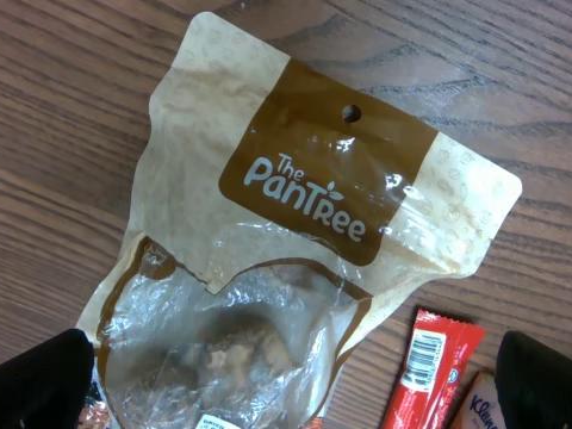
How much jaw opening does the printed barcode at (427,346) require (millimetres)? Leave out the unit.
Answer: 15
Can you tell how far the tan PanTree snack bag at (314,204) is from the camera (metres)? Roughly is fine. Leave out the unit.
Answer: 0.15
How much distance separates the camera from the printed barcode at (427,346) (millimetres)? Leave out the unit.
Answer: 189
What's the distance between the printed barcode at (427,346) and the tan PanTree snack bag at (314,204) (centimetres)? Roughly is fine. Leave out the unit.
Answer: 10
